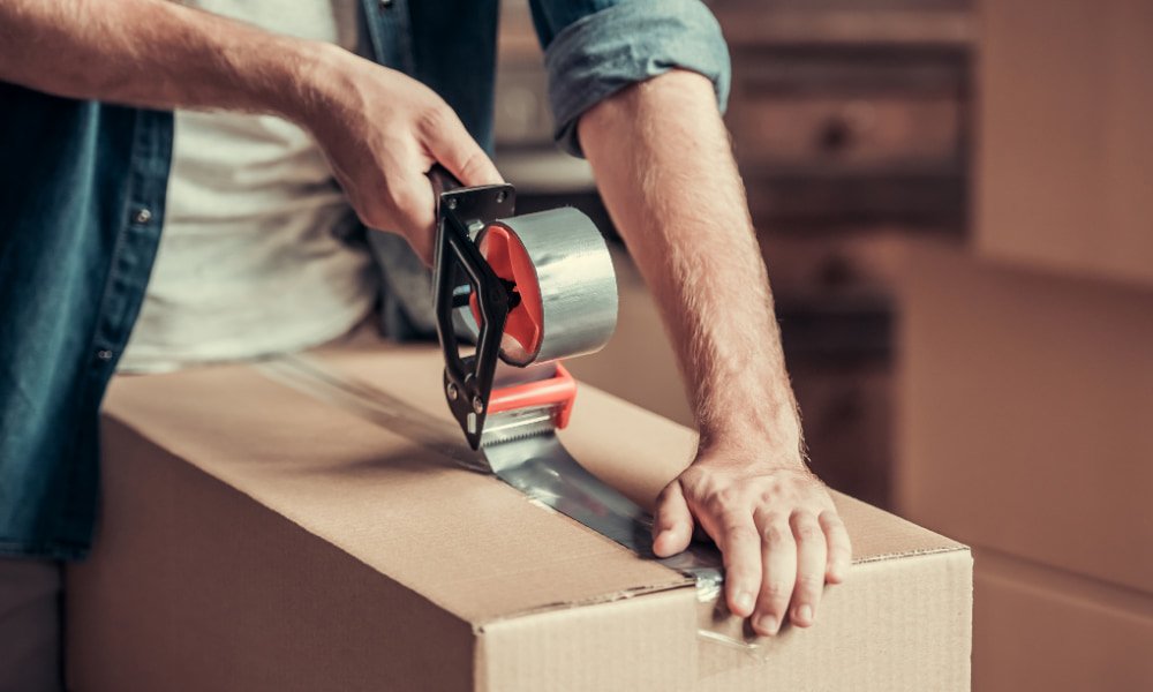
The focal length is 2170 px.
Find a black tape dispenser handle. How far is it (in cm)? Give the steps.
Position in the image: (483, 288)
Opposite edges: (451, 173), (474, 448)
Size in the image = √((474 − 451)² + (448 − 173)²) = 276 px
Actual size ≈ 17.9 cm
Depth = focal length × actual size ÷ size in the image = 2170 × 17.9 ÷ 276 = 140.7 cm
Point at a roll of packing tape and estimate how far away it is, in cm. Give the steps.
Position in the image: (552, 284)
Opposite edges: (537, 212), (569, 356)
Size in the image = √((569 − 537)² + (356 − 212)²) = 148 px
Actual size ≈ 9.3 cm
Depth = focal length × actual size ÷ size in the image = 2170 × 9.3 ÷ 148 = 136.4 cm
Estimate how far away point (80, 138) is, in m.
1.60
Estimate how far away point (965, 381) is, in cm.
203.3
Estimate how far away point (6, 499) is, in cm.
159.9
